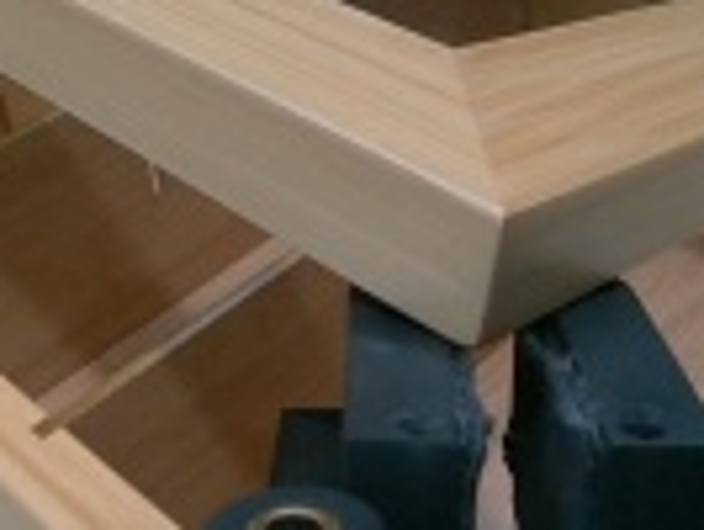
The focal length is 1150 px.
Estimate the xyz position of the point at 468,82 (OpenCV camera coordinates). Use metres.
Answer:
(0.010, -0.016, 0.098)

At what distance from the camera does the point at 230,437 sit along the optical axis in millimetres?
219

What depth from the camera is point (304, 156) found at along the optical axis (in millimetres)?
90

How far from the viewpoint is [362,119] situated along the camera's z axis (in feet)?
0.29

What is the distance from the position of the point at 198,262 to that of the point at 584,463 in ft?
0.73

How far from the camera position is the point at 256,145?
3.70 inches

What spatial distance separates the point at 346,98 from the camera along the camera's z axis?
9.2 cm

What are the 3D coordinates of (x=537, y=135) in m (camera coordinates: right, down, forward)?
(0.015, -0.010, 0.091)

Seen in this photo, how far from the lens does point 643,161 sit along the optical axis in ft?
0.30

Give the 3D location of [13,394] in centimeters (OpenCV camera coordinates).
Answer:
(-5.1, 2.0, 17.6)

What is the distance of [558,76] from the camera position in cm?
10.4

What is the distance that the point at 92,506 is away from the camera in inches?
6.33

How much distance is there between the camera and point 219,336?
0.674 feet
